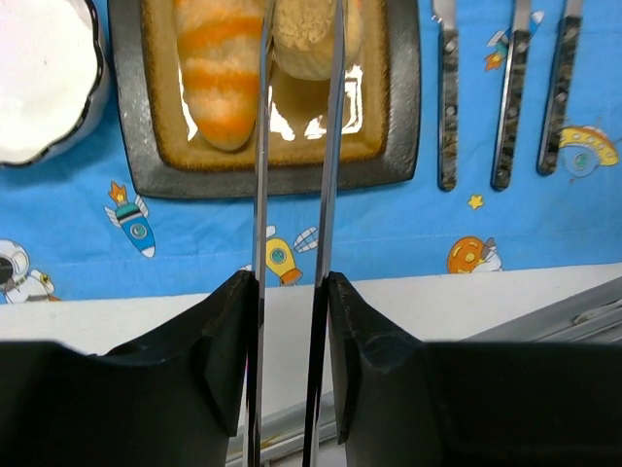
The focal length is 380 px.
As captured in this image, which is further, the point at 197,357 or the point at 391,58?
the point at 391,58

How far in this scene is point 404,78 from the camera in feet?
0.857

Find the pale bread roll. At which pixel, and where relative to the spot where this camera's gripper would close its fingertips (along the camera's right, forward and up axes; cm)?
(303,44), offset (0.5, 5.3, 11.9)

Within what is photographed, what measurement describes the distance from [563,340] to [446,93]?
22.1 cm

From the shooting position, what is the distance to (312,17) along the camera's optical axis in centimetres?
19.9

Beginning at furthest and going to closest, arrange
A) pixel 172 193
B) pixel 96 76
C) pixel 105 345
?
pixel 105 345
pixel 172 193
pixel 96 76

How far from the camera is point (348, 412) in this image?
0.280ft

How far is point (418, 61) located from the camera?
26.0 cm

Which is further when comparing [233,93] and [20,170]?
[20,170]

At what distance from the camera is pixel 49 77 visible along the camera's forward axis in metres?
0.251

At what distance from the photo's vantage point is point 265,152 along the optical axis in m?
0.260

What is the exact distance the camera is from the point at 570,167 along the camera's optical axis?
11.72 inches

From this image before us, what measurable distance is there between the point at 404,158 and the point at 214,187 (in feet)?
0.437

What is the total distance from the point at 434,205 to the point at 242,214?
14.6 centimetres

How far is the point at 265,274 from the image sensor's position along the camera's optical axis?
285 mm

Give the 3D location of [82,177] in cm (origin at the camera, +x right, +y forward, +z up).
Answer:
(-15.5, 26.4, 4.2)

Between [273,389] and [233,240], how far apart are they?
0.394 feet

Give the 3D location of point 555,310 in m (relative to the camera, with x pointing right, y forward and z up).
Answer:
(0.206, 0.309, -0.060)

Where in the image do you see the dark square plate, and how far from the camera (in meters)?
(195, 179), 0.257 meters
